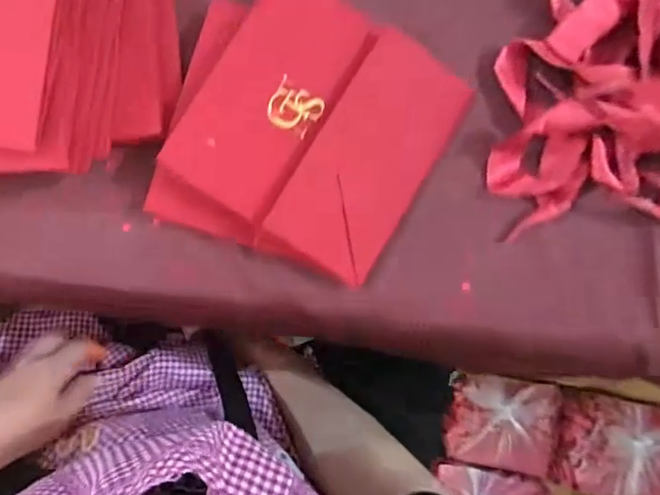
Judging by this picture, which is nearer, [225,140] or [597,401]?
[225,140]

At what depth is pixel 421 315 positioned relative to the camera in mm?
317

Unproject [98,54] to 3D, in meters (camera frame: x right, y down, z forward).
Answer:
(-0.134, -0.111, 0.260)

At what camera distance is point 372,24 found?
0.301 metres

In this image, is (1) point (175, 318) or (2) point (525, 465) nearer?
(1) point (175, 318)

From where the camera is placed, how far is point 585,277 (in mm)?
327

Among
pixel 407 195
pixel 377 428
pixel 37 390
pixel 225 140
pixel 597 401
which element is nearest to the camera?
pixel 225 140

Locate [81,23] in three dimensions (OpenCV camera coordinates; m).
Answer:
(-0.140, -0.127, 0.251)

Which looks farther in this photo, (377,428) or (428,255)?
(377,428)

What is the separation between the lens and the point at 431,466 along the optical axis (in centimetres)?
86.6

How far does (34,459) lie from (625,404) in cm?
81.4

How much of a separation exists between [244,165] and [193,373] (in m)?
0.274

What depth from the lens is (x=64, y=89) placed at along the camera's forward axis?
0.815 feet

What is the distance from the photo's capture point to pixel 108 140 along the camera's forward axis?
10.76 inches

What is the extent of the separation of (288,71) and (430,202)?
116 millimetres

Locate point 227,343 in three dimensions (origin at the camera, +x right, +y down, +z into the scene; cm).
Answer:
(-11.9, 10.6, 55.5)

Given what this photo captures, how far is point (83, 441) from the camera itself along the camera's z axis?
15.63 inches

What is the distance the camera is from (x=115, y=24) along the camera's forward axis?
264 mm

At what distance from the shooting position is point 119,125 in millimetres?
275

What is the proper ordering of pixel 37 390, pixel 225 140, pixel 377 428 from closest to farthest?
pixel 225 140 → pixel 37 390 → pixel 377 428

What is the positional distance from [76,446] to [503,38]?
1.430ft

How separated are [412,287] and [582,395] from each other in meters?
0.647
